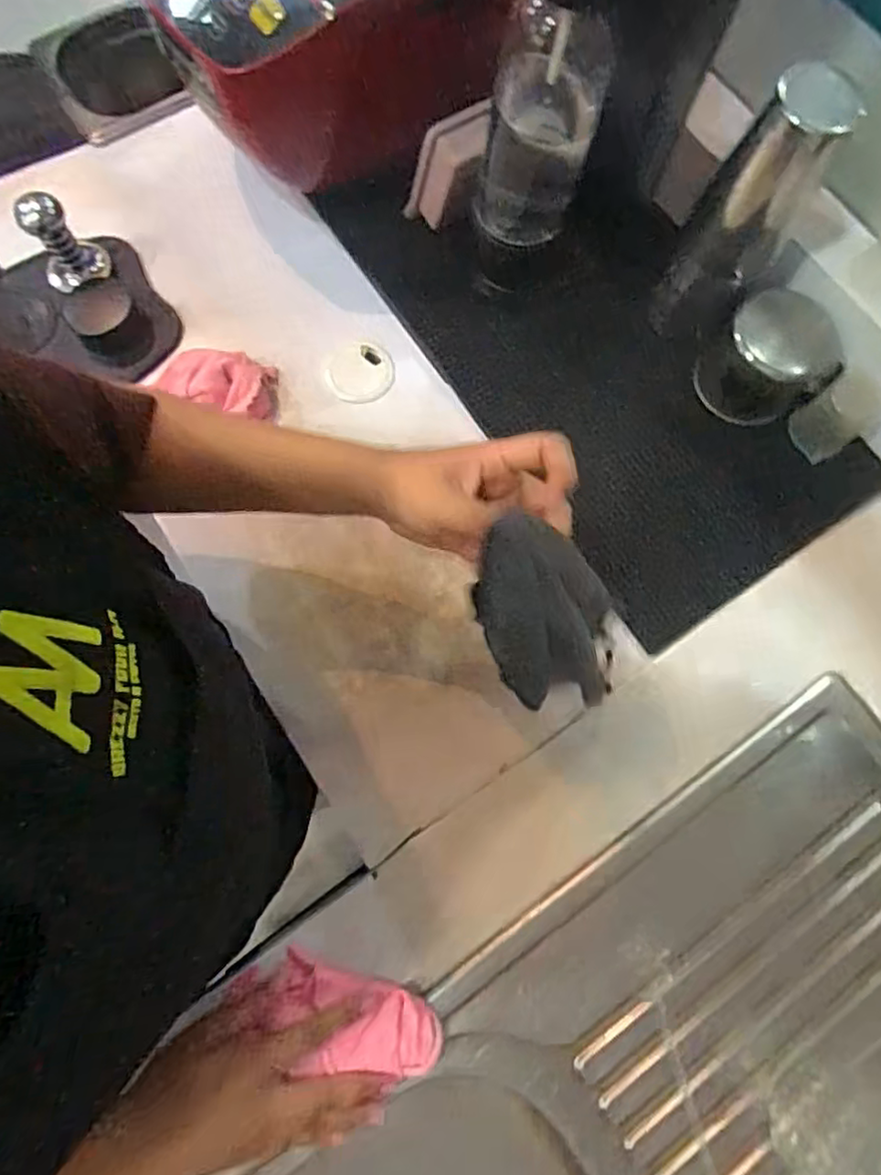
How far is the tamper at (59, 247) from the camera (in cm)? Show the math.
Edges: (34, 191), (85, 288)
Real size ≈ 10.2 cm
Size in pixels = √((85 - 34)² + (288 - 191)²) = 110 px
Focal length ≈ 660 px
Depth = focal length · real size / size in pixels = 660 · 10.2 / 110 = 61.2 cm
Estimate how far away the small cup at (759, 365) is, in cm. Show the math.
Edges: (707, 410), (826, 311)
Real size ≈ 14.4 cm
Size in pixels = √((826 - 707)² + (410 - 311)²) = 155 px
Depth = focal length · real size / size in pixels = 660 · 14.4 / 155 = 61.3 cm
